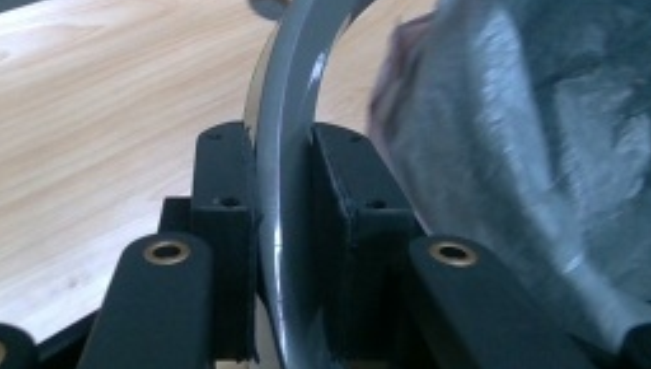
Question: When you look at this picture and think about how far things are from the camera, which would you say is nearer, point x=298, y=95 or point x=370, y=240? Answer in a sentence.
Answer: Looking at point x=298, y=95 and point x=370, y=240, the camera sits closer to point x=370, y=240.

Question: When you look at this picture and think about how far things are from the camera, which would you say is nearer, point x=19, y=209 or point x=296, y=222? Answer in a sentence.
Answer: Looking at point x=19, y=209 and point x=296, y=222, the camera sits closer to point x=296, y=222.

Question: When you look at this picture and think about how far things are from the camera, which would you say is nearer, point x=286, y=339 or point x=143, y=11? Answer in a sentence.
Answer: Looking at point x=286, y=339 and point x=143, y=11, the camera sits closer to point x=286, y=339.

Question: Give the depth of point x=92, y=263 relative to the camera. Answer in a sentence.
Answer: Measured from the camera, point x=92, y=263 is 0.371 metres away.

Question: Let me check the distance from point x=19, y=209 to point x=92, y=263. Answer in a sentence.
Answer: Measured in 3D, the distance from point x=19, y=209 to point x=92, y=263 is 0.066 metres.

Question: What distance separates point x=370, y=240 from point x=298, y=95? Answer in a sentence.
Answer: Measured in 3D, the distance from point x=370, y=240 to point x=298, y=95 is 0.041 metres.

